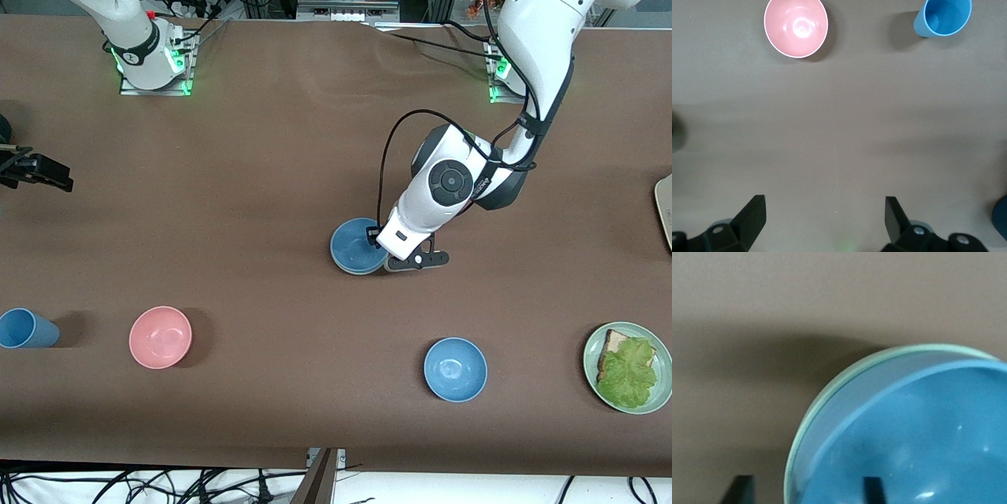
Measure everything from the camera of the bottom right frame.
From where the picture was taken, the blue bowl at column 955, row 447 is about 221mm away.
The end effector points straight at the blue bowl at column 955, row 447 after shifting 77mm to the right and 2mm up.
